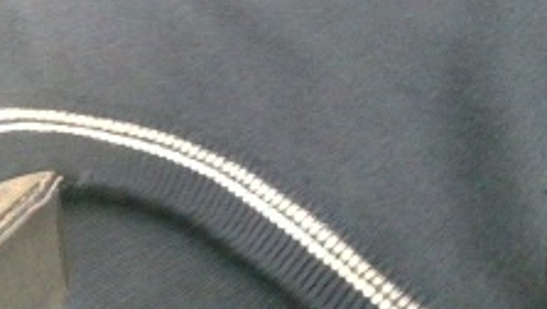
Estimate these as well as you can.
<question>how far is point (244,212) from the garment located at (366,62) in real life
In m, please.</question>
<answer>0.084 m.</answer>
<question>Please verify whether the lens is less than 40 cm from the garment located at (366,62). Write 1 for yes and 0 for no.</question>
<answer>1</answer>
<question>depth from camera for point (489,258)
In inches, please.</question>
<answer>6.4 in.</answer>
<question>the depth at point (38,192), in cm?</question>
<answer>8.7 cm.</answer>
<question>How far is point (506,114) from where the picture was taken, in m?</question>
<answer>0.194 m.</answer>
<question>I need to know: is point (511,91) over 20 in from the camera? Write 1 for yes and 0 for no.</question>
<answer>0</answer>
